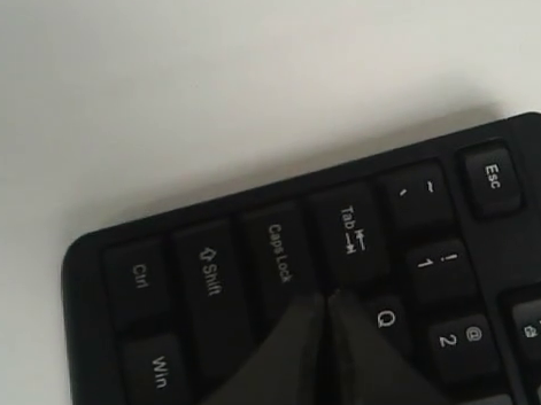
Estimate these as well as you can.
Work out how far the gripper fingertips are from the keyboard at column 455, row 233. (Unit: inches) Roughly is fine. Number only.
2

